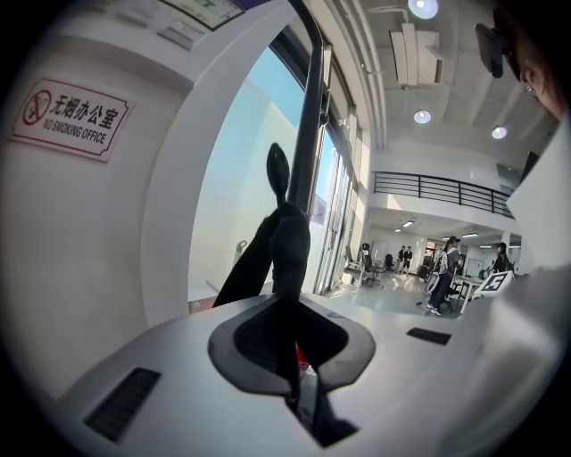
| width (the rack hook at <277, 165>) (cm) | 1.9 |
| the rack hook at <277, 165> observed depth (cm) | 10.9 |
